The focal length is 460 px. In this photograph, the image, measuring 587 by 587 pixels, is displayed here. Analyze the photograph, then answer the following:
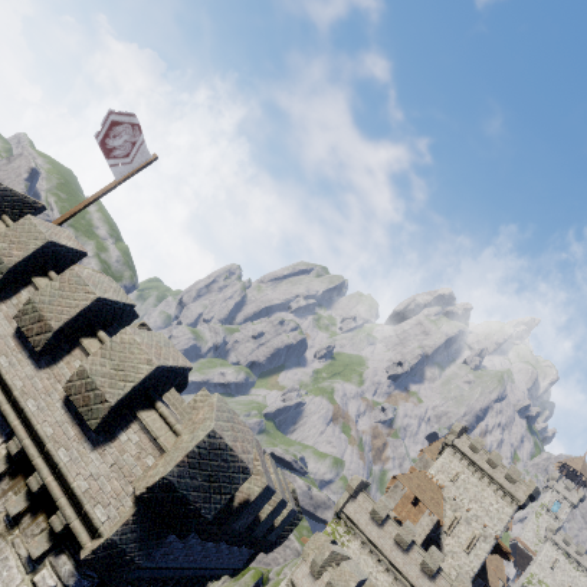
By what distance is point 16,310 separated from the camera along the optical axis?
39.3 feet

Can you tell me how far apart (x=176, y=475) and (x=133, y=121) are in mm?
10126

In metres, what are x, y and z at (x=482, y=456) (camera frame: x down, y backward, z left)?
(20.26, -60.48, -24.08)

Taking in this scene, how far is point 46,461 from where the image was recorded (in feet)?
33.4

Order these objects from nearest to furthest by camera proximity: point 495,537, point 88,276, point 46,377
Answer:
point 46,377, point 88,276, point 495,537

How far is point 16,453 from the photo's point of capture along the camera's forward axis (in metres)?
10.4

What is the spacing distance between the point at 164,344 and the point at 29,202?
268 inches

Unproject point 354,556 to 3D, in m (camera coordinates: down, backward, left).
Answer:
(24.68, -47.10, -5.93)

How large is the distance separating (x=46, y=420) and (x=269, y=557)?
3144 inches

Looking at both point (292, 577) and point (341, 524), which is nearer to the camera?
point (292, 577)

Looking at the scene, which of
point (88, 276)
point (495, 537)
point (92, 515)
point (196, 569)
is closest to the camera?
point (92, 515)

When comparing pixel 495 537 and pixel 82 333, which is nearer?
pixel 82 333

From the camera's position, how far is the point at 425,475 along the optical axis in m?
60.3

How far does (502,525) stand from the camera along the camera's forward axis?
188 feet

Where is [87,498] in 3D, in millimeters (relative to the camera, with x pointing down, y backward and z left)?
(3900, -9620, 4001)

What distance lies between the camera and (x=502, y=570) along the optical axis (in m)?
81.8

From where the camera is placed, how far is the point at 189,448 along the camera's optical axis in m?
9.30

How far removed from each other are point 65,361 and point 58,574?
413 cm

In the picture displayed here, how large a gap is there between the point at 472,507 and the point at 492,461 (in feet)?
19.6

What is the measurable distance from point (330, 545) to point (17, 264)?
27.4m

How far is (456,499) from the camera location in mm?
59097

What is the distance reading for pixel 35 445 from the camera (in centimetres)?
1039

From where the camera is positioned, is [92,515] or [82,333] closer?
[92,515]
